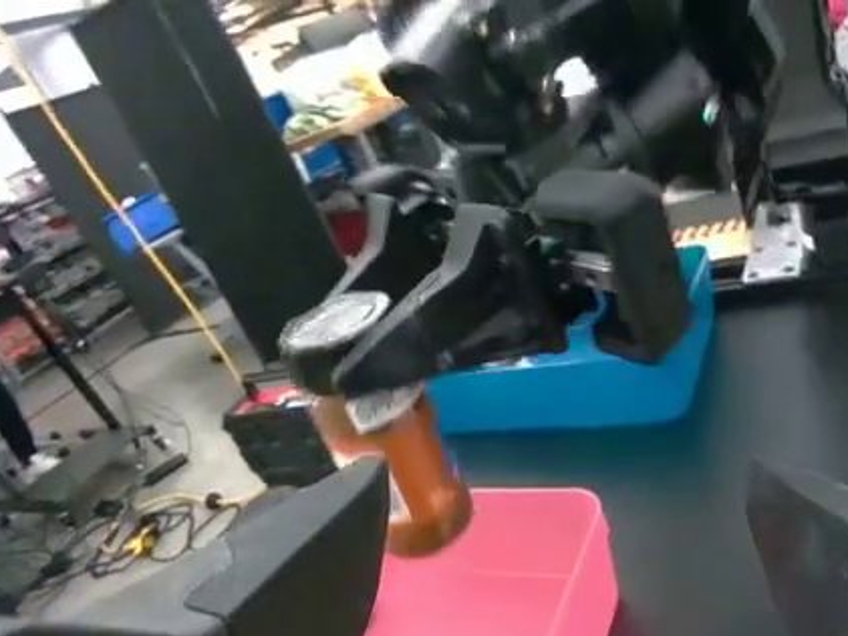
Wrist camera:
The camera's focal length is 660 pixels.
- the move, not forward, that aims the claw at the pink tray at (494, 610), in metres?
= 0.021 to the left, 0.220 down
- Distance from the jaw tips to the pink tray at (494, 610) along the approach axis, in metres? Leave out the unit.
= 0.227
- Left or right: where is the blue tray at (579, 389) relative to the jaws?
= right
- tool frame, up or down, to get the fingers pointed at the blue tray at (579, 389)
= down
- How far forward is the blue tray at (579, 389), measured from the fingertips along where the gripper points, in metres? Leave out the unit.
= 0.371
